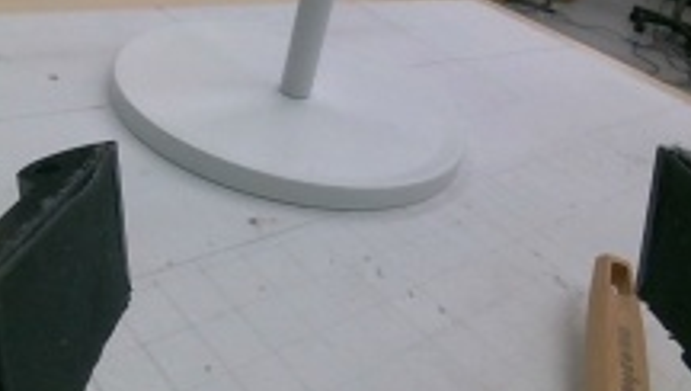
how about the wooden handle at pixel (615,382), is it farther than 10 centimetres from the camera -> Yep.
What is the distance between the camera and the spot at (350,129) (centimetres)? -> 38.8 centimetres.
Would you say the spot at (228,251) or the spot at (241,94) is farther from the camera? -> The spot at (241,94).
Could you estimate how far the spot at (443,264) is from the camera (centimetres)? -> 32.1 centimetres.
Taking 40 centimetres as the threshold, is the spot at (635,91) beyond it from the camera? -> Yep.
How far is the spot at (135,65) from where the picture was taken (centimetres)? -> 38.4 centimetres.
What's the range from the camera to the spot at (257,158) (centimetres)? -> 33.3 centimetres.
